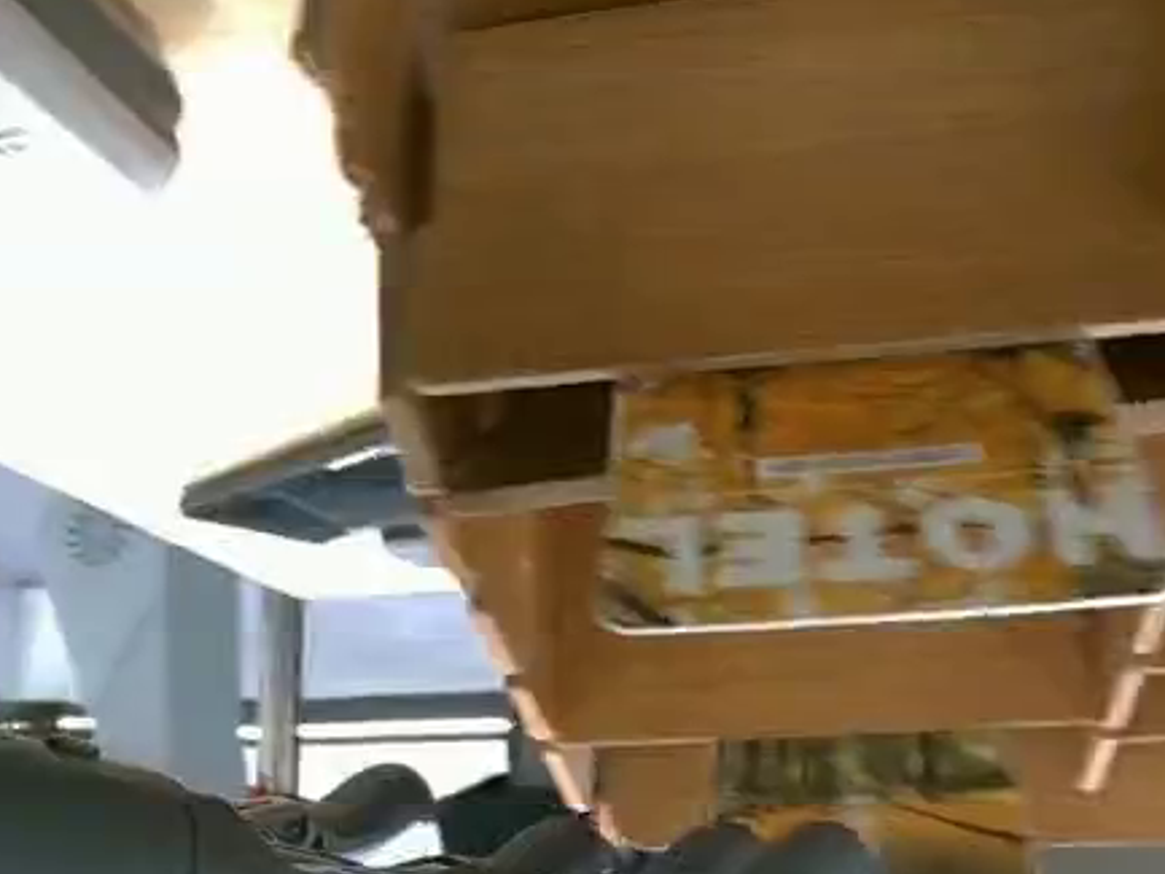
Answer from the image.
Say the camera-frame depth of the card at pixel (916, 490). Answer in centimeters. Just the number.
12.1
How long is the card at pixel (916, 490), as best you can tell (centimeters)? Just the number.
5.4
